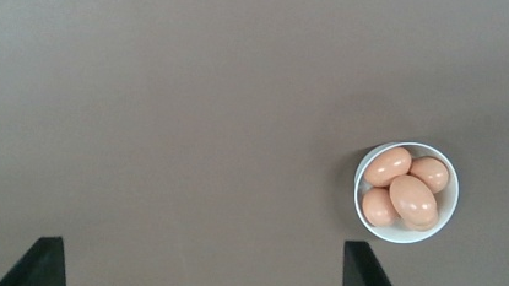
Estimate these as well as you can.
(1) If the goal is to get the egg located at (393, 162) farther from the photo's vertical midline, should I tap its left or right side?
Solution: left
(2) After a horizontal flip of this photo, the egg located at (393, 162) would be on which side of the gripper: left or right?
Solution: left
